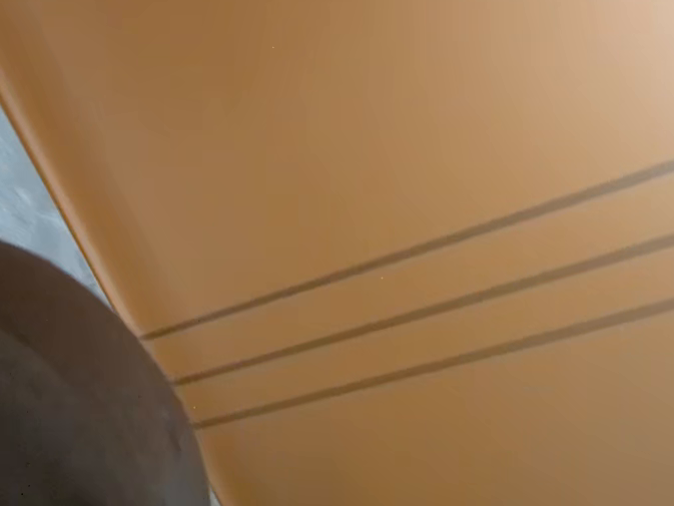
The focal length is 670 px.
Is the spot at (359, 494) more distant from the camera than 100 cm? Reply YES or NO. NO
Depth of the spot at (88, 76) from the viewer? It's about 36.0 cm away.
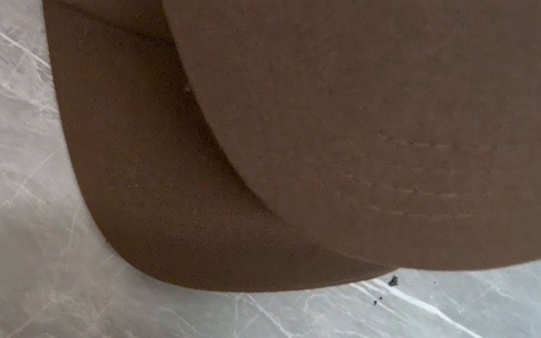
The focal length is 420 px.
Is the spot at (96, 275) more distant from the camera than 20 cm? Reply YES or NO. NO
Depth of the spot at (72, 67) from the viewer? It's about 16.7 cm away.
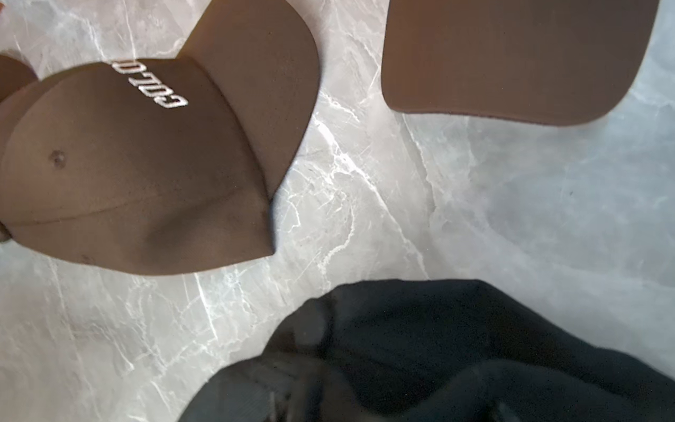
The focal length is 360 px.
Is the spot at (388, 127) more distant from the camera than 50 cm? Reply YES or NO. NO
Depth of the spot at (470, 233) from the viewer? It's about 19.1 cm away.
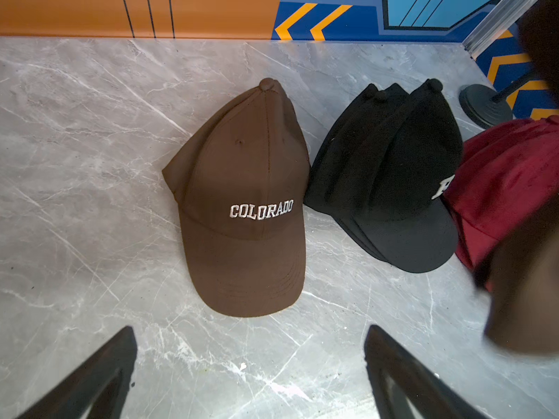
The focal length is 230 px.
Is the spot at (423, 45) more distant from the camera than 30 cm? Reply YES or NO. YES
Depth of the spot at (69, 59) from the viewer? It's about 33.4 cm away.
